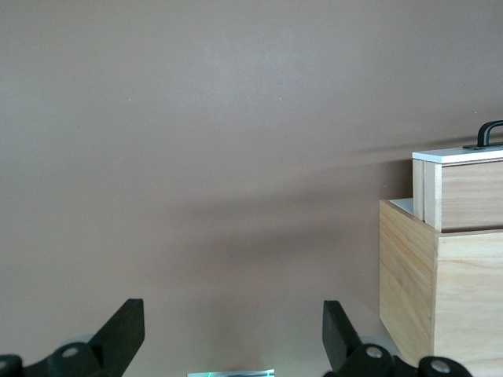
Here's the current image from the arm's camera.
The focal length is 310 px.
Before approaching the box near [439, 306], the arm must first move 0.25m to the right and 0.11m down.
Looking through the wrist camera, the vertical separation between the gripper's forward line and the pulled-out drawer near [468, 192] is 0.04m up.
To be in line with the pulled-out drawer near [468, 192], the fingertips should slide 0.33m to the right.
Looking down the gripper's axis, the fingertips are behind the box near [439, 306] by 0.22m.
